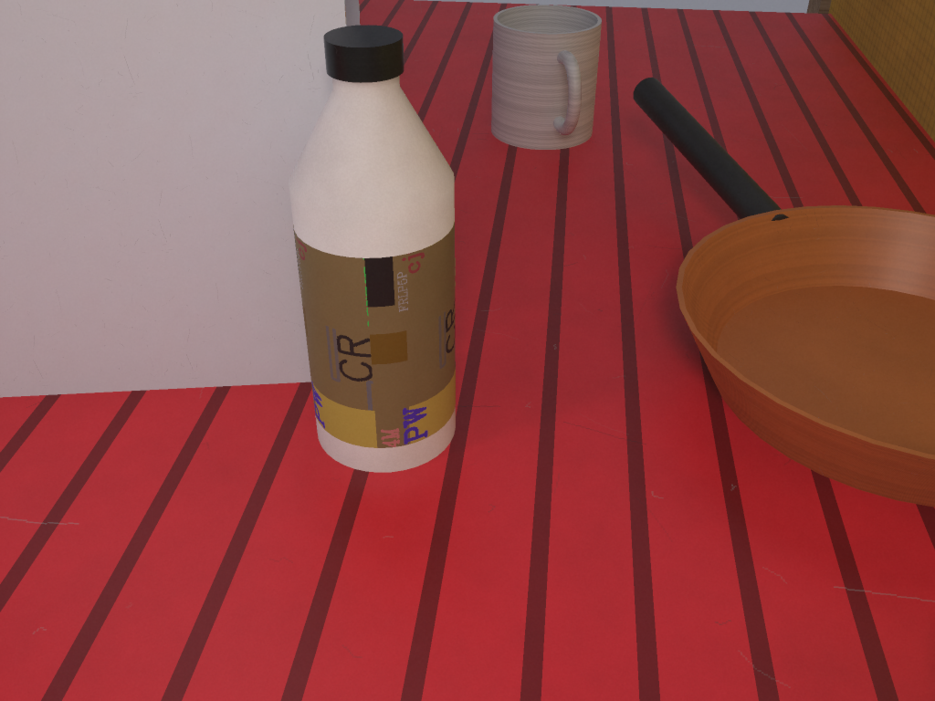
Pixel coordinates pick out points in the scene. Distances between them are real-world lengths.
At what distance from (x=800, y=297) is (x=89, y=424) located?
405mm

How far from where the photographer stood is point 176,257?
1.431 feet

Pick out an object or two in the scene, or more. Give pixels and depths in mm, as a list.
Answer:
- mug (544,76): 711 mm

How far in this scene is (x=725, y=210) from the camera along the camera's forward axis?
655 mm

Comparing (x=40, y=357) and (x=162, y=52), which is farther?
(x=40, y=357)

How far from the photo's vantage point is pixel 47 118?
1.289 ft

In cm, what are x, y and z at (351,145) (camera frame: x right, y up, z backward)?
(-4.4, 7.8, -34.9)

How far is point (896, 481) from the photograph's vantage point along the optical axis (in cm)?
39.7

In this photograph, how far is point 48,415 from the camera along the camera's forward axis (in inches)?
18.11

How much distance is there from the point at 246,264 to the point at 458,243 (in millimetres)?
201

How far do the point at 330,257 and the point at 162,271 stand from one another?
0.118 metres

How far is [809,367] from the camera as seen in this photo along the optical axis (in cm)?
49.0

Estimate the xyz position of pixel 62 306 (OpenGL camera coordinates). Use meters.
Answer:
(-0.197, 0.022, -0.445)

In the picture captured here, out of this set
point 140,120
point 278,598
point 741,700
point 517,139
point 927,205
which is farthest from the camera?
point 517,139

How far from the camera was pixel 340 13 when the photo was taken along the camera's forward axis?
1.244 feet

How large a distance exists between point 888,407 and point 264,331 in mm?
318

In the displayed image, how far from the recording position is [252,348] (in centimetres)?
46.9

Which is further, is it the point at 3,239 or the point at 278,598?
the point at 3,239
